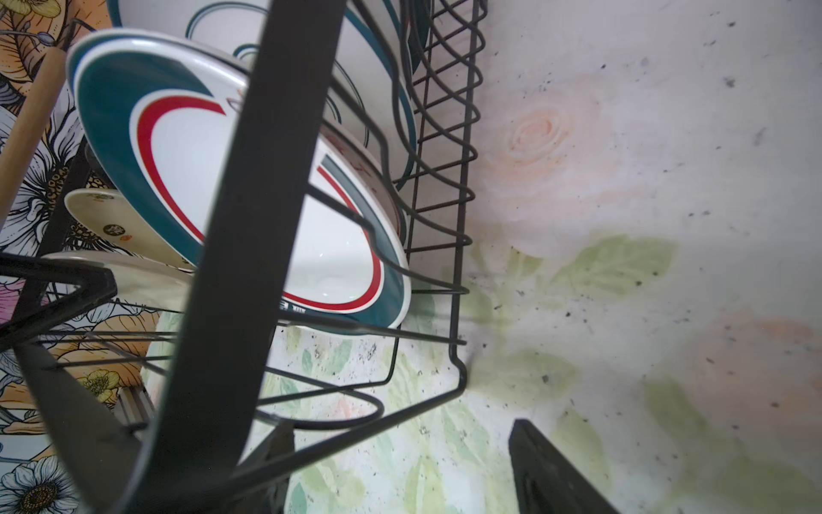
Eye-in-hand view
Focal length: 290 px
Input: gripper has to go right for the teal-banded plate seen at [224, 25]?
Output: No.
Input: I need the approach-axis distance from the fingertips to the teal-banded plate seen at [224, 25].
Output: 5.9 in.
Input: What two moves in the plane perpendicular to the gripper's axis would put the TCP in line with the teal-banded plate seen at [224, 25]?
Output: 4.0 in to the left, 5.2 in up.
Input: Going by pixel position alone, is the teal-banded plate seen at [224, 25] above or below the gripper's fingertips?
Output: Above.
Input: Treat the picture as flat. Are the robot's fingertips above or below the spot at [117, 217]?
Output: Below.
